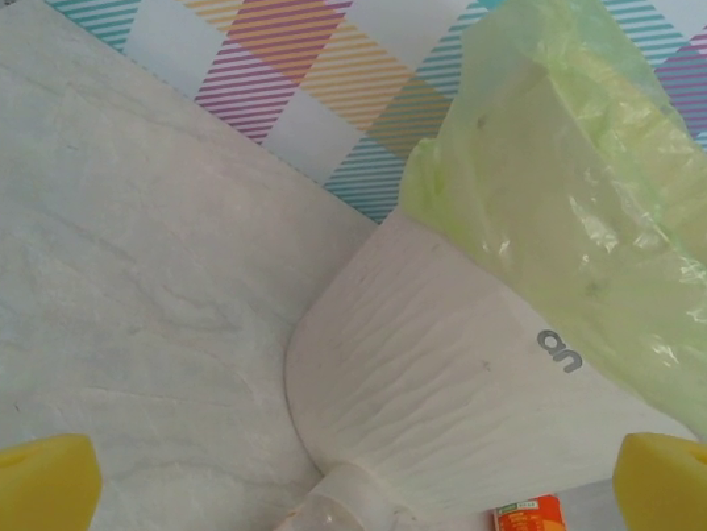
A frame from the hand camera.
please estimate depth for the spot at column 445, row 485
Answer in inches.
Close to 13.1 in.

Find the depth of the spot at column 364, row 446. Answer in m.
That's 0.350 m.

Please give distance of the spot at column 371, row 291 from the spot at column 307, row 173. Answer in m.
About 0.313 m.

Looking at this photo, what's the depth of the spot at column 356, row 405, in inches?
I'd estimate 13.6 in.

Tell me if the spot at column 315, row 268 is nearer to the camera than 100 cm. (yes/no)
Yes.

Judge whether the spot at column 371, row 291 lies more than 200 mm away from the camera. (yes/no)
Yes.

